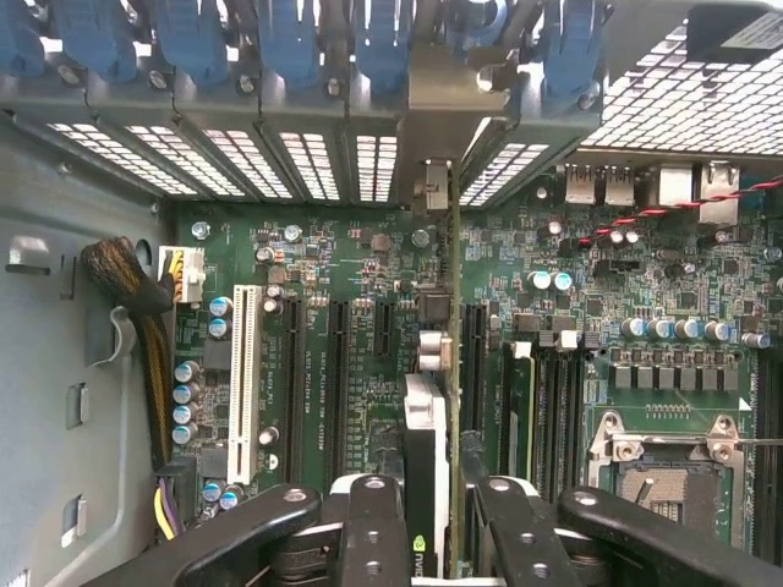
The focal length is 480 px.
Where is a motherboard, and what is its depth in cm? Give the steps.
Position in the image: (609, 345)
Endpoints: (174, 335), (757, 368)
Span in the image = √((757 - 174)² + (368 - 335)²) = 584 px
Actual span ≈ 27.6 cm
Distance = focal length · actual span / span in the image = 480 · 27.6 / 584 = 22.7 cm
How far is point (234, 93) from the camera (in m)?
0.11
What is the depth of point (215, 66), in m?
0.10
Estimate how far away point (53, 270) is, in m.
0.14
